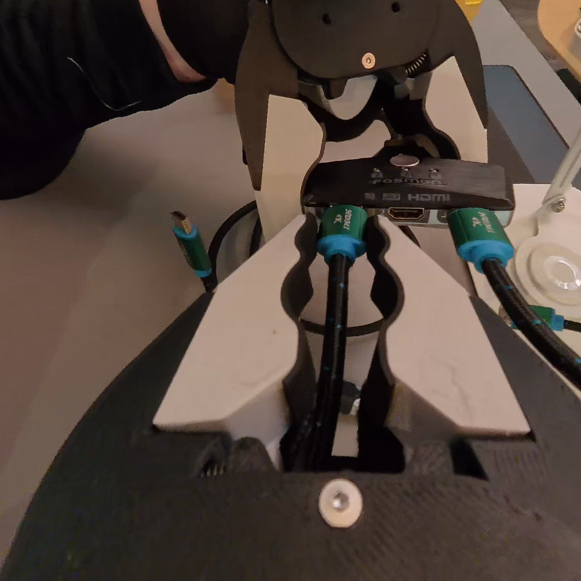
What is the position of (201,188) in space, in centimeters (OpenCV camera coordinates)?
(-8.3, -10.1, 35.0)

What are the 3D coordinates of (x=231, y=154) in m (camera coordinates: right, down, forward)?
(-0.058, -0.143, 0.368)

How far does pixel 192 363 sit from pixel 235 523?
35mm

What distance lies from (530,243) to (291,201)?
275 mm

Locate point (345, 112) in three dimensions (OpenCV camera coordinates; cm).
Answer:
(3.0, -9.5, 17.7)

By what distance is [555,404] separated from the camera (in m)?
0.06

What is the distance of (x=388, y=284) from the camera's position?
3.88 inches

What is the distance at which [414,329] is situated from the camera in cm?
8.1

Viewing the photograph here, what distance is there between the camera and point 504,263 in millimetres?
114

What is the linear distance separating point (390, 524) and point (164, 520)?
0.03 meters

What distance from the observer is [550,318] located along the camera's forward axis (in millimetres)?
254

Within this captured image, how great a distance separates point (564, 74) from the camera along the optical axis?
1334 mm

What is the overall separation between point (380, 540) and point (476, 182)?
14.1 cm

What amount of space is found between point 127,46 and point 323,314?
227 mm

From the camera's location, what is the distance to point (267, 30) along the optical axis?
0.14 meters

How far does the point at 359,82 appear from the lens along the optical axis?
6.30 inches

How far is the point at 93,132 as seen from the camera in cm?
38.1
